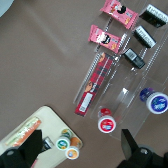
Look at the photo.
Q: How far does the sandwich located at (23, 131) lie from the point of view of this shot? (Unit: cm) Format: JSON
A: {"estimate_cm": 63.3}
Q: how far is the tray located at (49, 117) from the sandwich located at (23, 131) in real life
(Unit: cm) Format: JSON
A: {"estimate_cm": 14.0}
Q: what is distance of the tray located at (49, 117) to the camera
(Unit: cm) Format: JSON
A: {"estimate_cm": 62.3}
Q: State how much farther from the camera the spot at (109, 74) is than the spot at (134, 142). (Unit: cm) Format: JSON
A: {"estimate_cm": 43.9}
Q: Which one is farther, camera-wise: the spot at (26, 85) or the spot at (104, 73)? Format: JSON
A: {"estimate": "spot at (26, 85)"}
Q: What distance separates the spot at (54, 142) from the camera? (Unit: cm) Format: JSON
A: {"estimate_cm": 64.9}
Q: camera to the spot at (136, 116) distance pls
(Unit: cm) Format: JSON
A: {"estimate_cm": 58.7}
